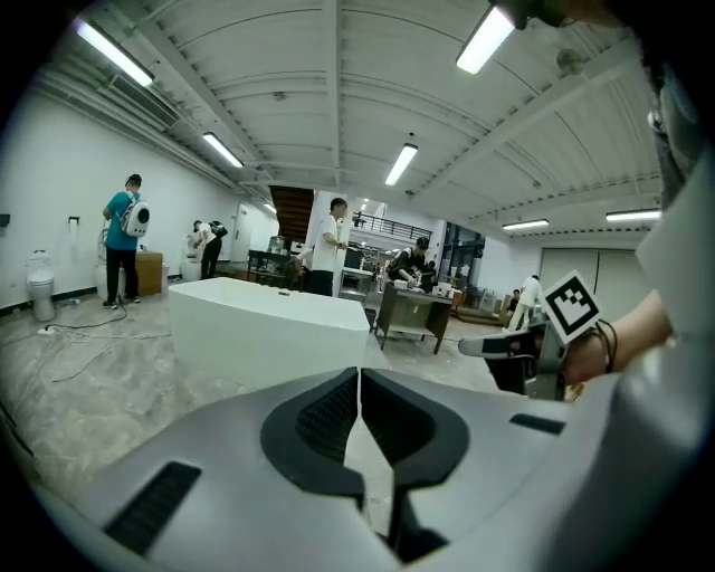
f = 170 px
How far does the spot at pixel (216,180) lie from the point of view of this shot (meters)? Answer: 3.31 m
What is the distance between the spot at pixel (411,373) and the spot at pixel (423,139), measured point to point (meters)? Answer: 3.09 m
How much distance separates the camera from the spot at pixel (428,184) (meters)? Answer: 3.14 m
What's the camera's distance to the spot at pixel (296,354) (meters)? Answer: 0.93 m
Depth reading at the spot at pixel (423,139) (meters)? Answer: 1.91 m
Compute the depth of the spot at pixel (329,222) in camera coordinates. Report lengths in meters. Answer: 1.96 m
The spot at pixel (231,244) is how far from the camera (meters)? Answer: 4.91 m
